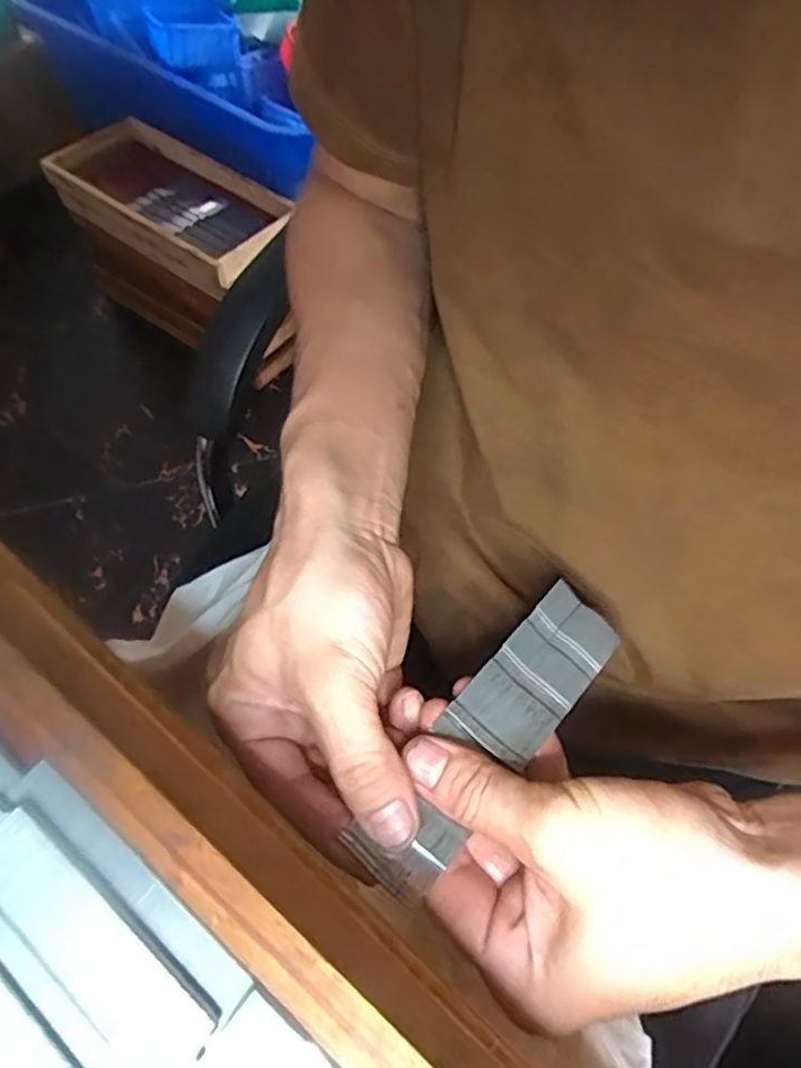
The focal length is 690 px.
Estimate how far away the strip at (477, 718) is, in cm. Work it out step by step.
Edge pixels: (594, 609), (372, 876)
Physical size: about 13.5 cm
Apparent size = sqrt((594 - 372)^2 + (876 - 609)^2) = 347 px
Depth = focal length * physical size / apparent size = 690 * 13.5 / 347 = 26.8 cm
